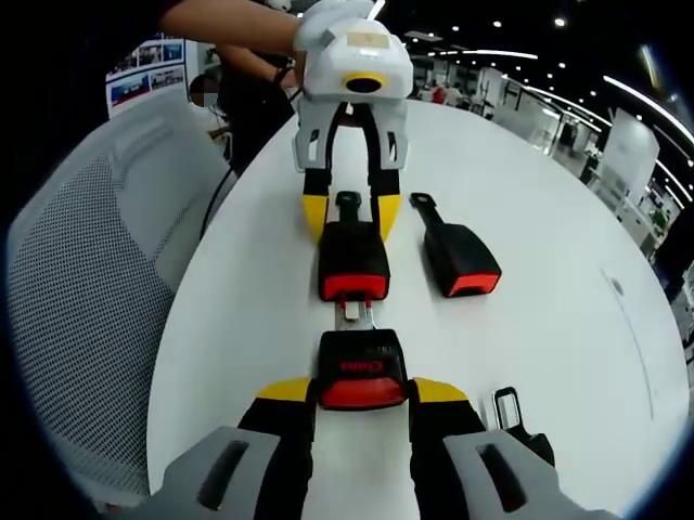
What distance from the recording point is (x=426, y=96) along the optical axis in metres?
3.766

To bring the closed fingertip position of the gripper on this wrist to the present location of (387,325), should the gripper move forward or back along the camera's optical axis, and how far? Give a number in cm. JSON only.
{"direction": "forward", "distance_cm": 3.8}

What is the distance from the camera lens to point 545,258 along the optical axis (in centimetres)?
22.4

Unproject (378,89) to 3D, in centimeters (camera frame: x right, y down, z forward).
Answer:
(1.7, -12.6, 12.4)

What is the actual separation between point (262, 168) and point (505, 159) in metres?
0.598

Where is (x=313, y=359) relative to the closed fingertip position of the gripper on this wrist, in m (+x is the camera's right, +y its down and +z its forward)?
(-0.031, -0.002, 0.019)

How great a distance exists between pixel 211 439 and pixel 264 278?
0.493 feet

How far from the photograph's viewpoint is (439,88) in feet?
11.508

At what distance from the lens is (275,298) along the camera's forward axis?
174 mm

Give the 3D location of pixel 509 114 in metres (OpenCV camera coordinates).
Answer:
(1.030, -1.038, 1.016)

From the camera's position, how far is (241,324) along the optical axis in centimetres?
15.7

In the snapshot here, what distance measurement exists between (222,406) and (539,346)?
25.5cm

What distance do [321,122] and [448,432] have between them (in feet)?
0.700

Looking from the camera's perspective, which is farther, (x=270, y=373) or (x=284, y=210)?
(x=284, y=210)

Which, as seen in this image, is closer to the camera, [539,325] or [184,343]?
[184,343]

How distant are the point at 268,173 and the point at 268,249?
180 mm

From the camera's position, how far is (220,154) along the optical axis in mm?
290

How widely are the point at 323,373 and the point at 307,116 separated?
0.187 metres

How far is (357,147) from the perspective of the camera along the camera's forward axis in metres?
0.400

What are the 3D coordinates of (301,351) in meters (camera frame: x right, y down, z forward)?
(-0.036, 0.056, 0.147)

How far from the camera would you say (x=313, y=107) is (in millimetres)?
153

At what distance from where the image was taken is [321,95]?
13.5 centimetres

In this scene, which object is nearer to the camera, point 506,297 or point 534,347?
point 534,347

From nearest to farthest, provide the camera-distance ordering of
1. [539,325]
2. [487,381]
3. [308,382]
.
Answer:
1. [308,382]
2. [487,381]
3. [539,325]

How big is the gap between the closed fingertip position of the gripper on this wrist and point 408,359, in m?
0.039

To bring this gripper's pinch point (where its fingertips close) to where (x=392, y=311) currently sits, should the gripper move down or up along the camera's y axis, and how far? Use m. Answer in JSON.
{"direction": "up", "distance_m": 0.030}

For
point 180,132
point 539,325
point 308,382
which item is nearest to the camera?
point 308,382
